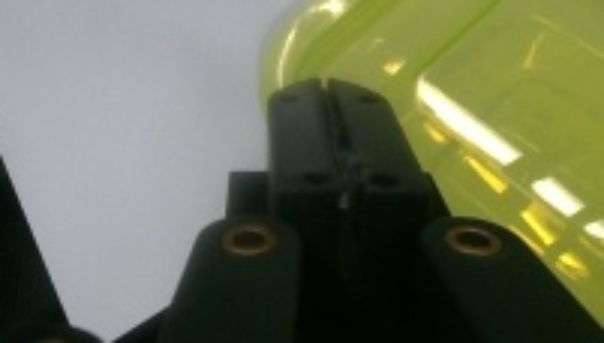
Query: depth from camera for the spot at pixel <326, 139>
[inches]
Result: I'd estimate 3.6 in.
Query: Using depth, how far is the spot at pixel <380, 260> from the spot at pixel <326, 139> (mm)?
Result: That's roughly 19 mm.
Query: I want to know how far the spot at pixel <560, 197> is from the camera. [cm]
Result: Maybe 16.9 cm.
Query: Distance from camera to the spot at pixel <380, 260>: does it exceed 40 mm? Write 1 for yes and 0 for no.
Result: 1
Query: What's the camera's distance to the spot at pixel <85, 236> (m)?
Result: About 0.164 m from the camera.
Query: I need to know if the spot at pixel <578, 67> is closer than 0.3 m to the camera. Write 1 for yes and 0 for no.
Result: 1
